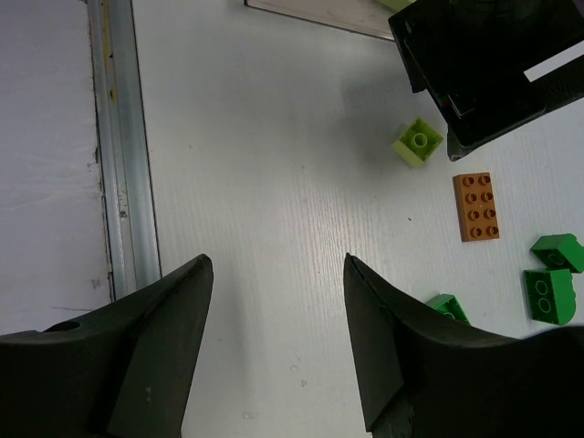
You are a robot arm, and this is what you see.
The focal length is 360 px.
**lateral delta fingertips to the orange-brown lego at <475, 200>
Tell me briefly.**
Approximately 0.175m to the right.

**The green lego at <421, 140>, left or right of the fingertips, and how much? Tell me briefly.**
Best guess: 0.123m to the right.

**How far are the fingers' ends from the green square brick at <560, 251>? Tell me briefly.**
0.294m from the fingertips.

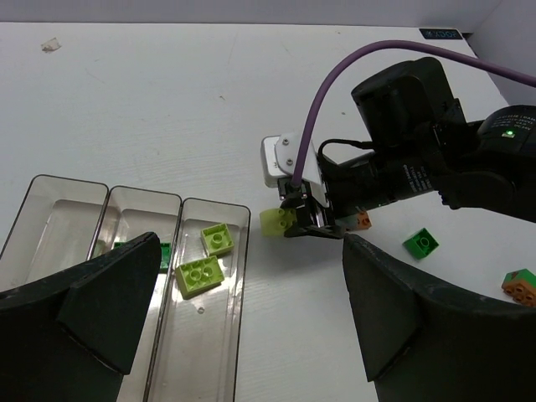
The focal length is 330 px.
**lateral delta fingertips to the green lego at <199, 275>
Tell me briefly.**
Approximately 0.066m to the left.

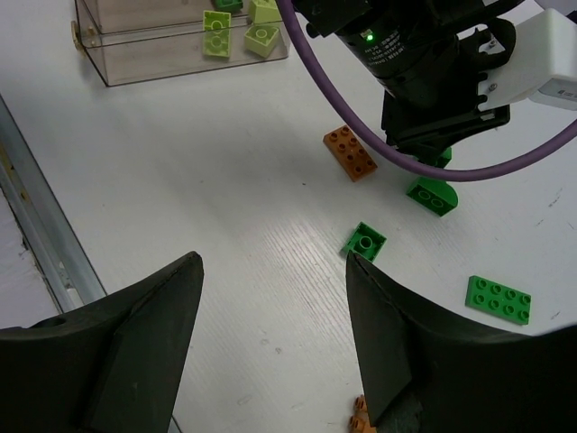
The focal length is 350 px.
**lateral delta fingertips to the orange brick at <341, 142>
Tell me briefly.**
Approximately 0.065m to the right.

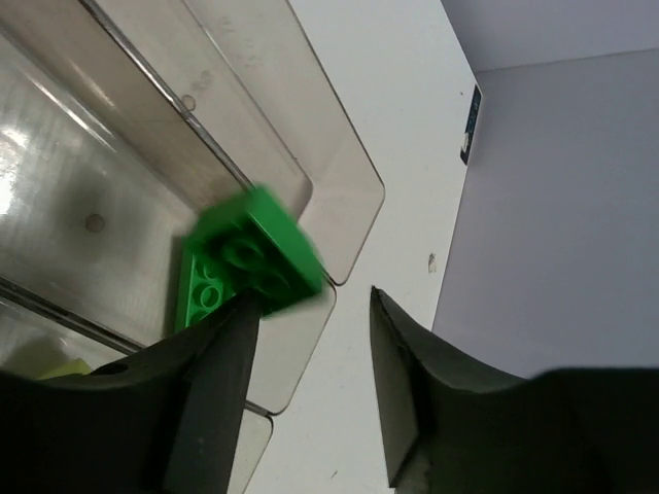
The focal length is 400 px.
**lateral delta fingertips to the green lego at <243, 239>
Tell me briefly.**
Approximately 0.022m to the left.

